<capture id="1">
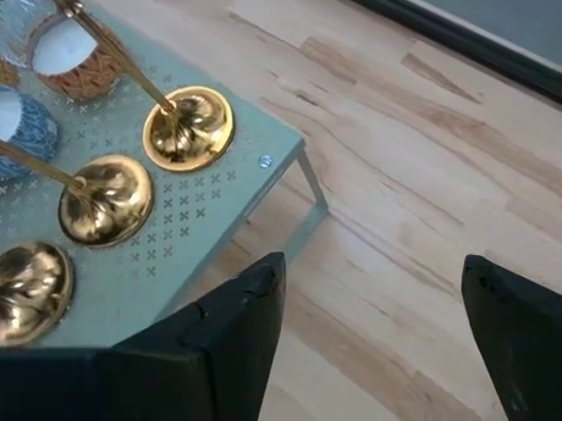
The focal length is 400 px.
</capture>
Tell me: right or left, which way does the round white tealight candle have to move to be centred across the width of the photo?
right

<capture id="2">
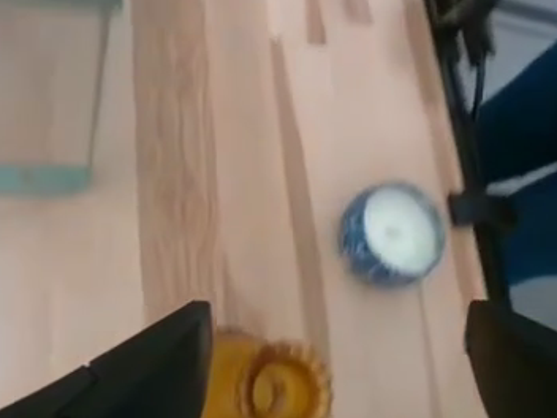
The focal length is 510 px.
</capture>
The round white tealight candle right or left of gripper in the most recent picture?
right

